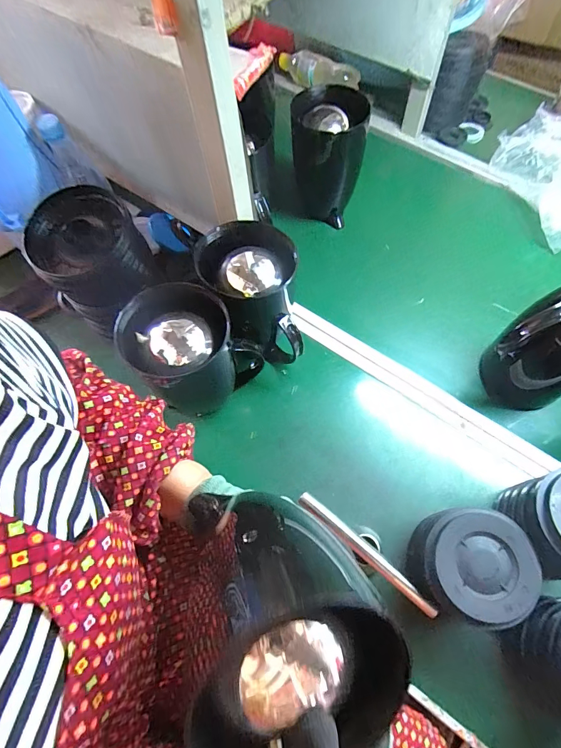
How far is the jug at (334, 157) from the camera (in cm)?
69.3
